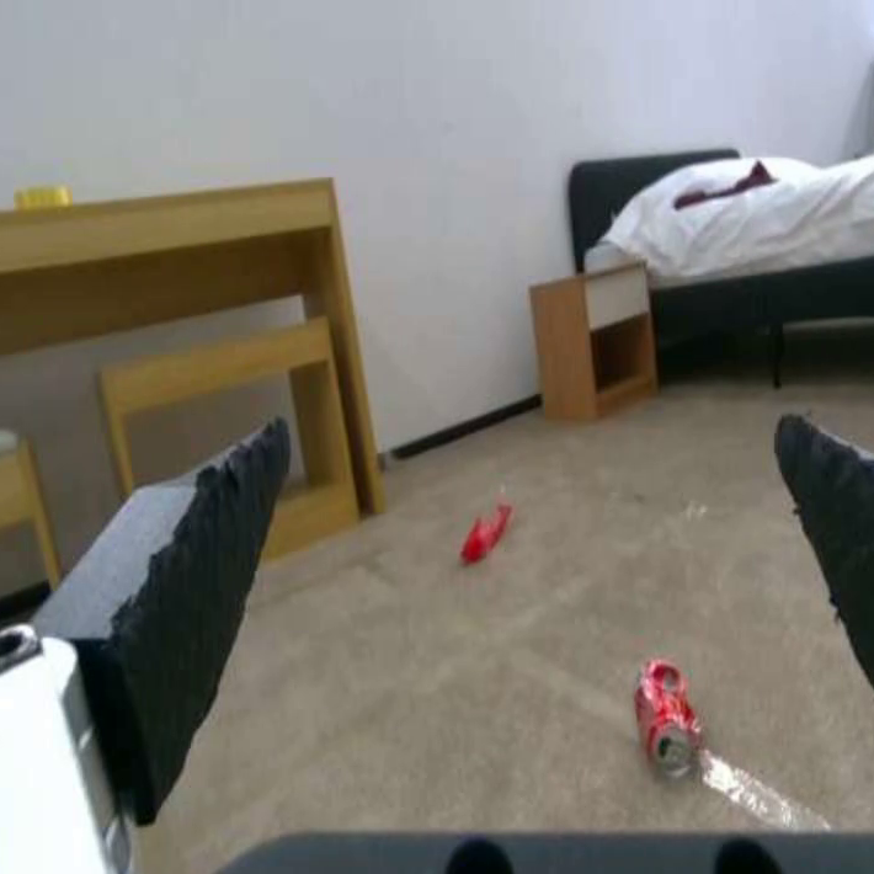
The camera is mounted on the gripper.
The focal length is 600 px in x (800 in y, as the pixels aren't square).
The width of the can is 0.070 meters.
